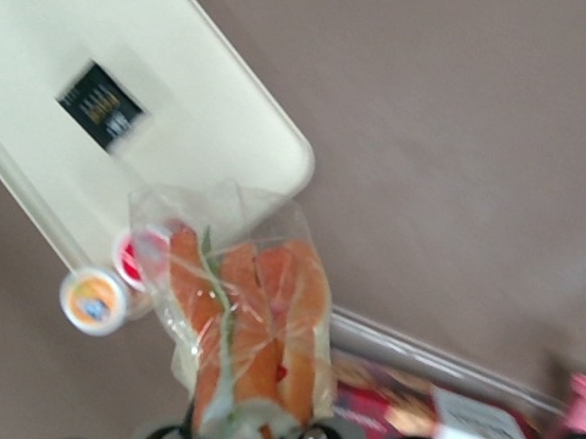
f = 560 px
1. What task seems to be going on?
A gripper seems to be moving a clear bag of food to or from a tray.
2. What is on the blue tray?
The tray is off-white, not blue, and a small dark packet is on it.
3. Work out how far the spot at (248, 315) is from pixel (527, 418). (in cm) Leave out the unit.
46.4
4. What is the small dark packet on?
The off-white tray
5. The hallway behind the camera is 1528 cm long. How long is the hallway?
1528 cm
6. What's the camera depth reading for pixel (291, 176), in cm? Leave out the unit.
53.7
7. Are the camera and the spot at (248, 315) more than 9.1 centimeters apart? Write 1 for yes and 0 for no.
1
